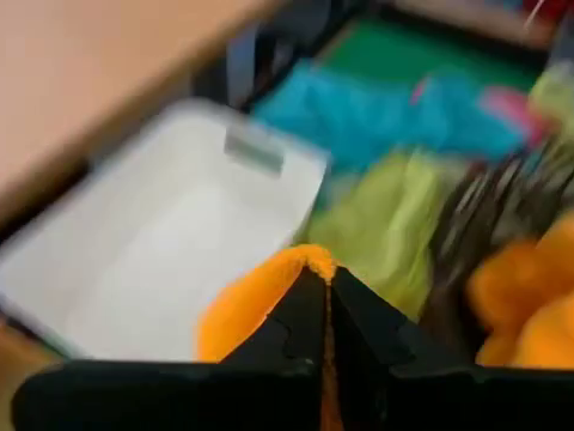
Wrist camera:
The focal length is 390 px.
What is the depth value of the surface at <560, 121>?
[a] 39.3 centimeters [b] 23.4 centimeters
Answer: [a]
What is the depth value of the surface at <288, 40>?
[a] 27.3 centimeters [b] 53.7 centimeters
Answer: [b]
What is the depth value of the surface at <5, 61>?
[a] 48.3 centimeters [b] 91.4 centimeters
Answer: [a]
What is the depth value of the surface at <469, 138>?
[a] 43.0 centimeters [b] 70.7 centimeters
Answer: [a]
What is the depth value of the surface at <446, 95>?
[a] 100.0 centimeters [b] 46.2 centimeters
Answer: [b]
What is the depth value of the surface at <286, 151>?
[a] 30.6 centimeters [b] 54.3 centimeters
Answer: [a]
